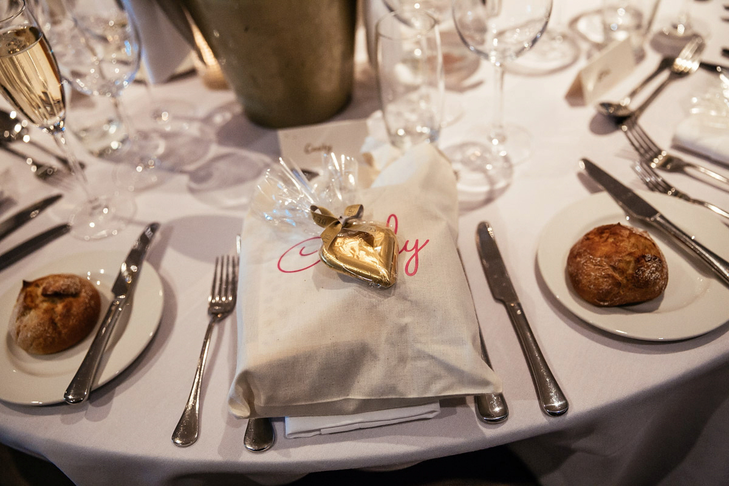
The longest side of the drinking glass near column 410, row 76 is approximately 0.145 m.
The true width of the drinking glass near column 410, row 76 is 0.070 m.
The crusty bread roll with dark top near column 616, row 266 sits 0.525 m from the camera.
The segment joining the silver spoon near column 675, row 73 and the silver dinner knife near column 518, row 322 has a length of 0.440 m.
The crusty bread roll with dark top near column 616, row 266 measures 0.084 m across.
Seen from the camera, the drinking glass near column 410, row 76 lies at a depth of 0.695 m.
